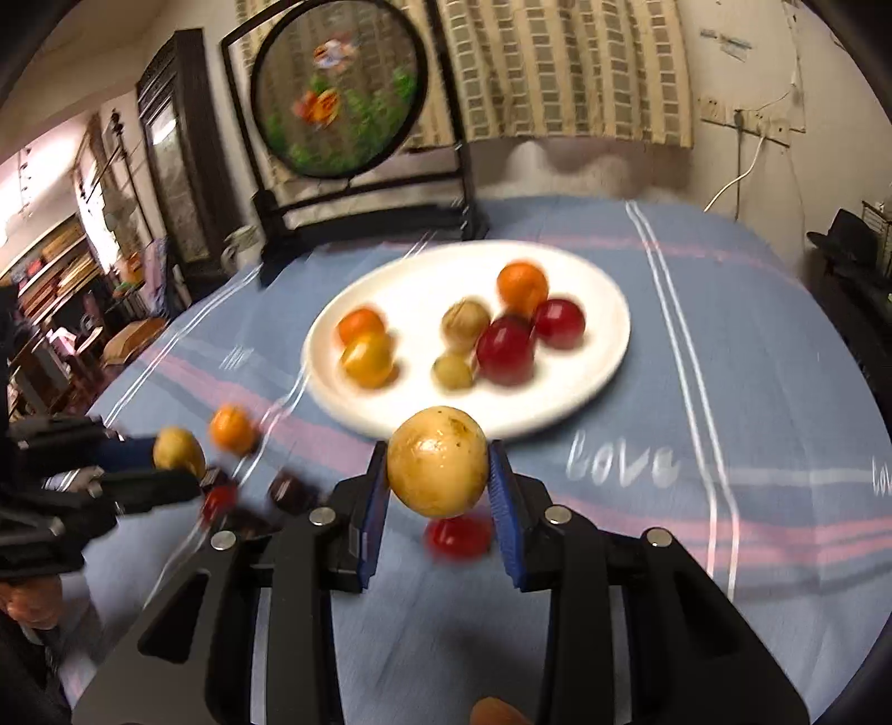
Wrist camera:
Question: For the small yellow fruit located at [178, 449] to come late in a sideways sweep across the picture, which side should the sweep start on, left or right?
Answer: Right

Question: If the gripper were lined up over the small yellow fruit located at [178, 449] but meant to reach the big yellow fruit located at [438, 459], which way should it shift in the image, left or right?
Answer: Right

